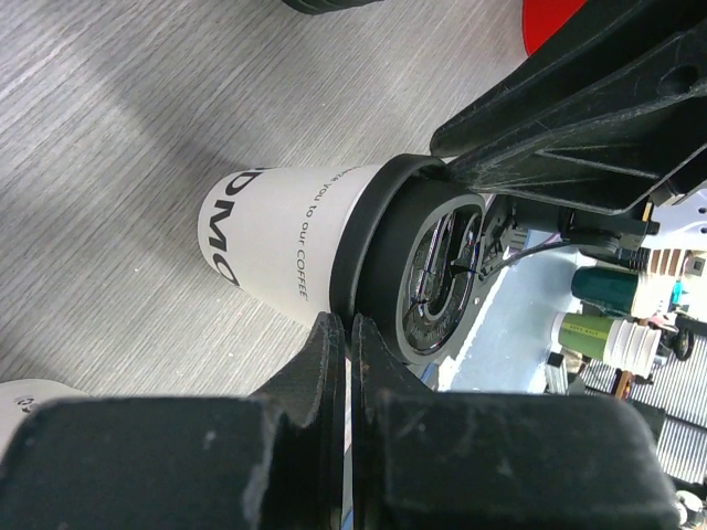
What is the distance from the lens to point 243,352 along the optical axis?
0.261 metres

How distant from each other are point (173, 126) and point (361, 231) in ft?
0.389

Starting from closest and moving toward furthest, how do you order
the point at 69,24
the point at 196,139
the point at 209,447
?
the point at 209,447, the point at 69,24, the point at 196,139

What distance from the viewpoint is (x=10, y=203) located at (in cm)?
15.8

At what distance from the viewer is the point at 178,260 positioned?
215 millimetres

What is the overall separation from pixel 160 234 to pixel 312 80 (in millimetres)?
126

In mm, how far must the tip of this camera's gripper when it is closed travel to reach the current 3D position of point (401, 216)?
40

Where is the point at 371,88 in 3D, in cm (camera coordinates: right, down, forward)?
(1.2, -12.2, 29.7)

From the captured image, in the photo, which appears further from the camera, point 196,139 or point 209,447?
point 196,139

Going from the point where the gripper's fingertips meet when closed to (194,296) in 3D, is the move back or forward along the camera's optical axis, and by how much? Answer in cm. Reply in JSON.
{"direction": "forward", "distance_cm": 7.8}

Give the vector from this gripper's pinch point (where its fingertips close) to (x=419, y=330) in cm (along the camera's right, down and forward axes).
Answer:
(2.6, 0.4, 0.6)

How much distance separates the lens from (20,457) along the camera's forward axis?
0.031 m

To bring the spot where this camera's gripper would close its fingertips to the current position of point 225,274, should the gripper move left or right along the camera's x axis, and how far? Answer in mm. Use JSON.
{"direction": "left", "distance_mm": 58}

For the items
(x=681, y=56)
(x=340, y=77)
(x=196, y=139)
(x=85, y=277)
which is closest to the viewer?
(x=681, y=56)

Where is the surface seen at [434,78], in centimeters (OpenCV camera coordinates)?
(6.5, -15.4, 35.2)

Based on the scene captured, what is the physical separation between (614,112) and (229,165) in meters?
0.172

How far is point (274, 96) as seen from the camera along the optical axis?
0.238 m

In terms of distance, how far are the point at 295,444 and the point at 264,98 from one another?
0.728ft

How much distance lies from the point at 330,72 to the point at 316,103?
0.022 meters

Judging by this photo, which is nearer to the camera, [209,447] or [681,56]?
[209,447]

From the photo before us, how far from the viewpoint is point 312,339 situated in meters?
0.114

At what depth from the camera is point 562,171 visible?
0.175 m

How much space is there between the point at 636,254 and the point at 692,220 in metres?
0.413

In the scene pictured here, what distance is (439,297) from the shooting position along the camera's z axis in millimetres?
161

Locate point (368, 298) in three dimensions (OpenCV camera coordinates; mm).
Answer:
(4, 10, 141)

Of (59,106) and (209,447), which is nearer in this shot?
(209,447)

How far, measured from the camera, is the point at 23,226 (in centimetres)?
16.3
